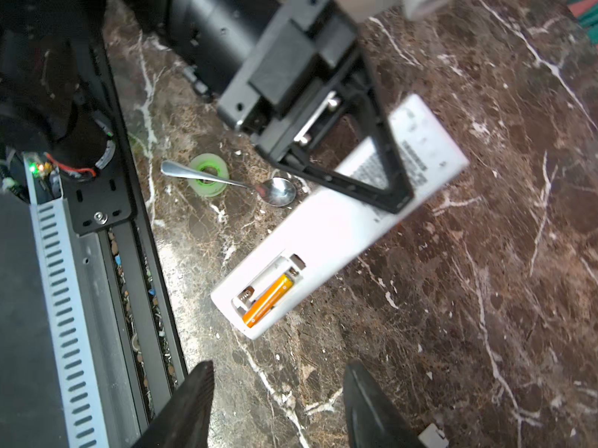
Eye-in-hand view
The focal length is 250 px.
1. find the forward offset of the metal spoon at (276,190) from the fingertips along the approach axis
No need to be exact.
About 0.24 meters along the axis.
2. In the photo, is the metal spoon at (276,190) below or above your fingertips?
The metal spoon at (276,190) appears above the fingertips in the photo.
